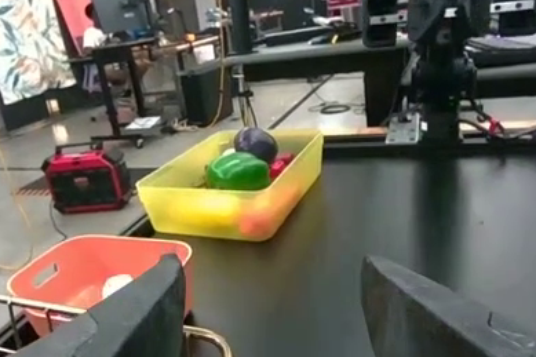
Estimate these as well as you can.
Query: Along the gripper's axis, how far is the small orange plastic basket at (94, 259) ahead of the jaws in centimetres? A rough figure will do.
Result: 31 centimetres
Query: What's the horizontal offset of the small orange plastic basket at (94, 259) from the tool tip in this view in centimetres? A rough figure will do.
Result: 16 centimetres left
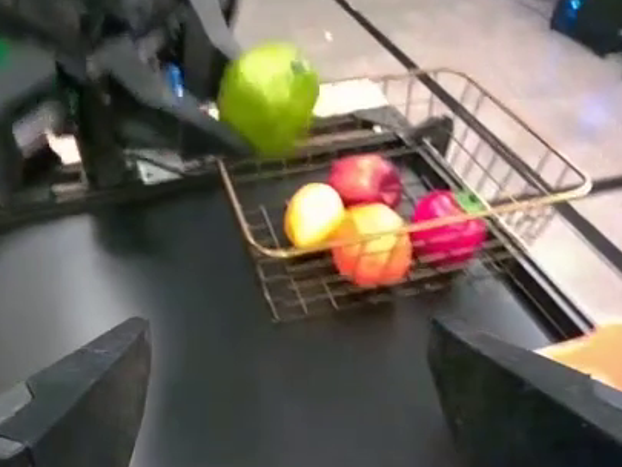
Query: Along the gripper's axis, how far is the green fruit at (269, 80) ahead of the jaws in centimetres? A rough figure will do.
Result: 13 centimetres
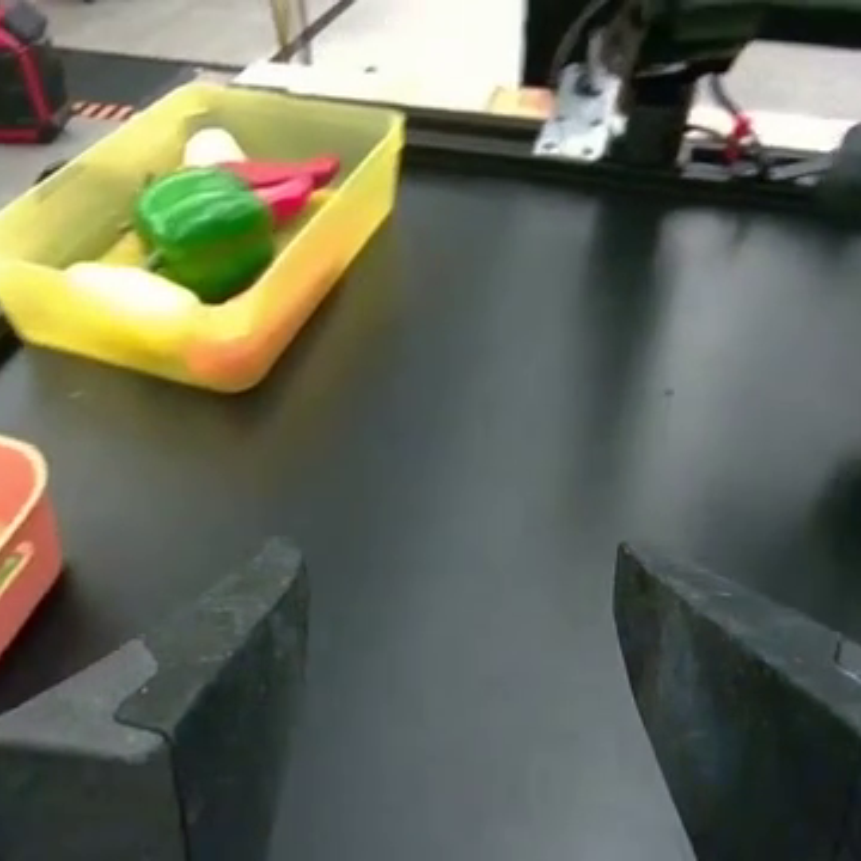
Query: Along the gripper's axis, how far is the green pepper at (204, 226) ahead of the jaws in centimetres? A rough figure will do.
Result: 37 centimetres
